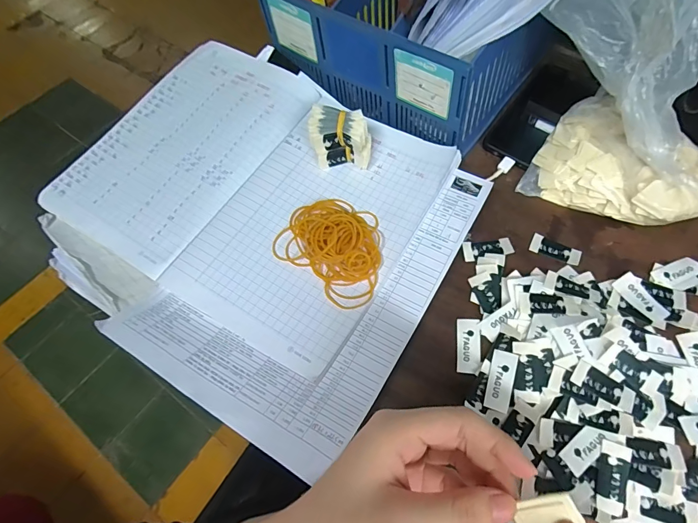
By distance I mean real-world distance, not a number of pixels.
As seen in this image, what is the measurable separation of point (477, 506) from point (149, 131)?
1.456 feet

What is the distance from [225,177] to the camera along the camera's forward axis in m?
0.393

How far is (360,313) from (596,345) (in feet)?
0.640

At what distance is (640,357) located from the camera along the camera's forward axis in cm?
29.2

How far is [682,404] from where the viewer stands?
281 millimetres

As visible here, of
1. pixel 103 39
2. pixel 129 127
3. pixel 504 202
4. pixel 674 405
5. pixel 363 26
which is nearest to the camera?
pixel 674 405

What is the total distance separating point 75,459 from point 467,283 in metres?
1.120

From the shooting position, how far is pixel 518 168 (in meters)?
0.406

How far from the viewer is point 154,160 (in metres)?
0.412

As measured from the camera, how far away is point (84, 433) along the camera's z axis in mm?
1026

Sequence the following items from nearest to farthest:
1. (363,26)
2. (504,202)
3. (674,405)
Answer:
(674,405)
(363,26)
(504,202)

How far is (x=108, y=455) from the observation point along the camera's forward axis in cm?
100.9

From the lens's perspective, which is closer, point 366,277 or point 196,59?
point 366,277

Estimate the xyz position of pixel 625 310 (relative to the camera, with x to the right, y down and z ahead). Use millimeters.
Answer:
(243, 43, 321)

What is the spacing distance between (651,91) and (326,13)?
0.293 metres

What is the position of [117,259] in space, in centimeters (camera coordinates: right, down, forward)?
(-20.2, -0.2, 37.4)

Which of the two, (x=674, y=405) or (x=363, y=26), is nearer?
(x=674, y=405)

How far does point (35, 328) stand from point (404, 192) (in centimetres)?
118.8

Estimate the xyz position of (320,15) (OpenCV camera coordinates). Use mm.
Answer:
(-24, -228, 371)

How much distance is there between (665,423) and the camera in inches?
10.84

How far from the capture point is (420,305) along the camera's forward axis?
335 mm

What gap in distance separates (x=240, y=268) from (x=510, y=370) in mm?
244

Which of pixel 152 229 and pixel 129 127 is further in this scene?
pixel 129 127
